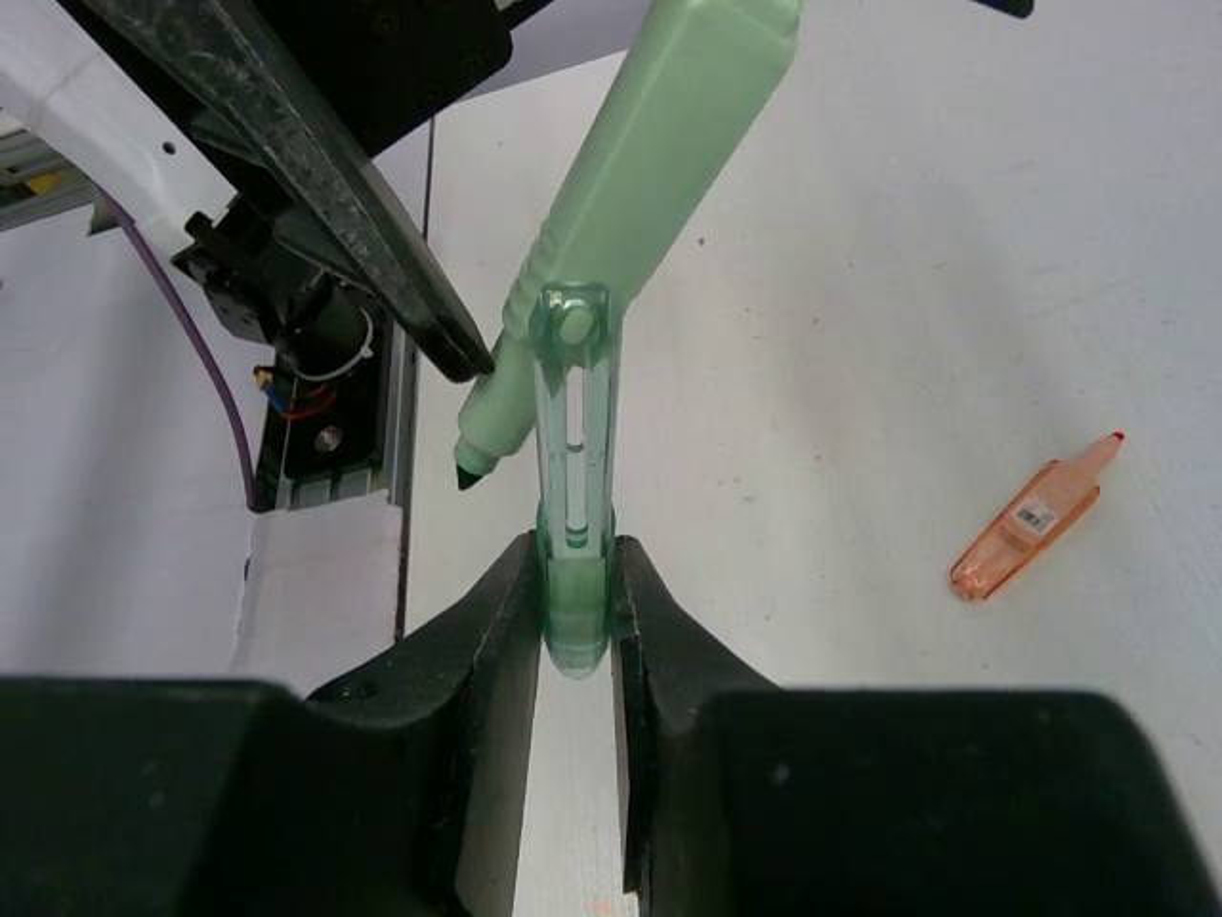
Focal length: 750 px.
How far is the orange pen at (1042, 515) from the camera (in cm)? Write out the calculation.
Physical span: about 2.5 cm
Endpoints: (1020, 493), (1060, 533)
Apparent span = sqrt((1060 - 1020)^2 + (533 - 493)^2) = 57 px
Distance = focal length * physical span / apparent span = 750 * 2.5 / 57 = 32.9 cm
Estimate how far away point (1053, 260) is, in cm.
43.0
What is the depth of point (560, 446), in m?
0.10
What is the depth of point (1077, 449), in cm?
37.4
